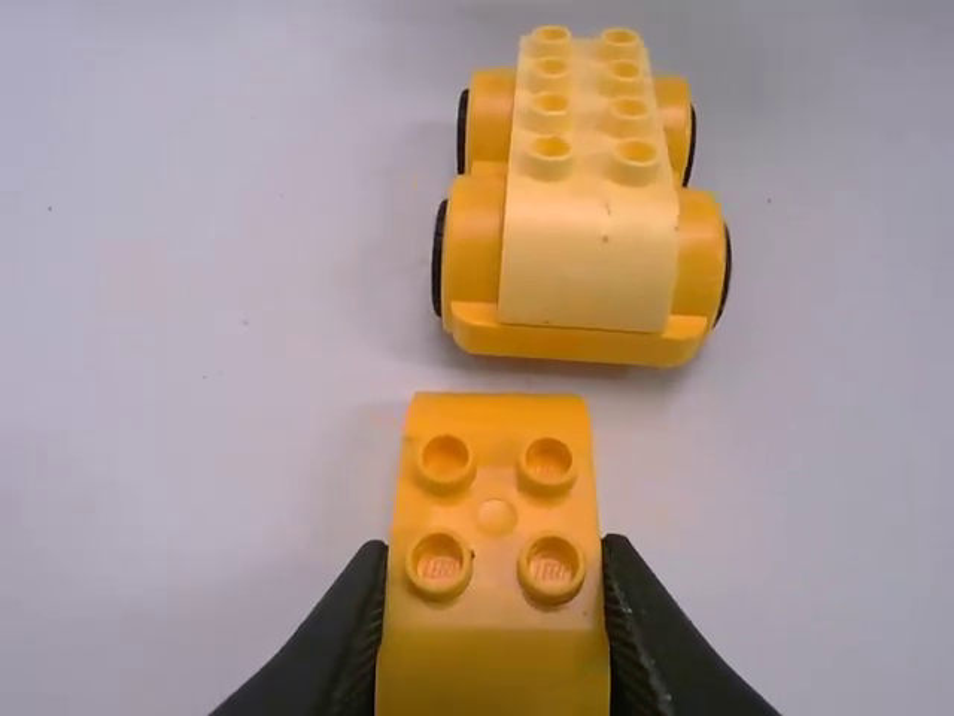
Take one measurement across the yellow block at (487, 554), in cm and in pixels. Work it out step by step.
Physical size ≈ 3.1 cm
Edge pixels: (389, 554), (599, 554)
Size in pixels = 599 - 389 = 210 px
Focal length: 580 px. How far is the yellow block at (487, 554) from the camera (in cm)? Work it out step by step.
Depth = focal length · physical size / size in pixels = 580 · 3.1 / 210 = 8.6 cm
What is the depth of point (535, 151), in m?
0.114
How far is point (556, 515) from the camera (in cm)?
8.9
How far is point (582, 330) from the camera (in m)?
0.111
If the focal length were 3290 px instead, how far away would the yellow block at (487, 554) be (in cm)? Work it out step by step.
Depth = focal length · physical size / size in pixels = 3290 · 3.1 / 210 = 48.6 cm
